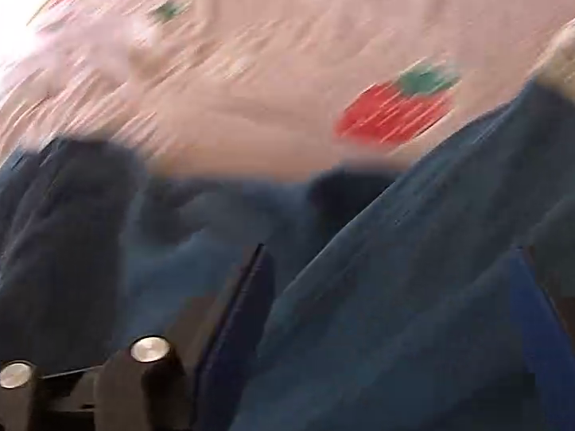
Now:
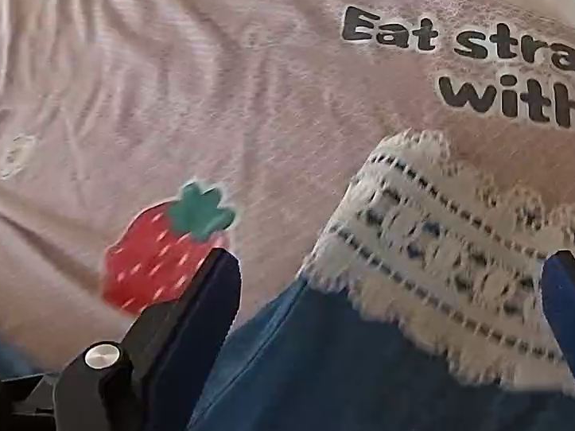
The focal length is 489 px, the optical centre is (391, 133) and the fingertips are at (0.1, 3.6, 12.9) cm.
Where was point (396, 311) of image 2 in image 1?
out of view
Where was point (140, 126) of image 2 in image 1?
[358, 38]
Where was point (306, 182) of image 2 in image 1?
[509, 57]
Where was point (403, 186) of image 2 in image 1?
out of view
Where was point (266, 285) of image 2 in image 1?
[490, 106]
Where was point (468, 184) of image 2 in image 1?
out of view
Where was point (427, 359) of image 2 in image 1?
out of view
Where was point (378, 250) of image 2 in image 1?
out of view
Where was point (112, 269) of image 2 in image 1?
[344, 123]
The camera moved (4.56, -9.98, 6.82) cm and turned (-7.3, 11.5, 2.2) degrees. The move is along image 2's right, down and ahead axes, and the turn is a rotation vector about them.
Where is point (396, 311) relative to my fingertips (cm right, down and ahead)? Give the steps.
Same point in image 1: out of view, so can't triangulate
Estimated depth ≈ 14.9 cm
Right of the camera ≈ 0.2 cm
Down from the camera ≈ 5.7 cm
From the fingertips = (right, down, depth) − fingertips = (0.2, 5.7, 14.9) − (0.1, 3.6, 12.9) = (0.1, 2.1, 2.0) cm
If I closed now, would that point be between the fingertips? no
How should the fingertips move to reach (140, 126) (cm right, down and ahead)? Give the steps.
Same point in image 1: (358, 38)
Lens distortion: significant, but it mostly cancels in the depth
Corrected for the turn = (358, 38) rotated by (7.3, -11.5, -2.2) degrees = (248, -30)
Disparity in y = -30 − 126 = -156 px
Pixels from centre = -30 − 133 = -163 px
Depth = (focal length × move down − pixels from centre × move ahead) / disparity = (489 × (-9.98) − (-163) × 6.82) / (-156) = (-4880.22 − (-1111.66)) / (-156) = -3768.56 / (-156) = 24.2 cm
Right of the camera ≈ -13.7 cm
Down from the camera ≈ -0.4 cm
From the fingertips = (right, down, depth) − fingertips = (-13.7, -0.4, 24.2) − (0.1, 3.6, 12.9) = (-13.8, -4.0, 11.3) cm
If I closed now, would that point be between the fingertips? no
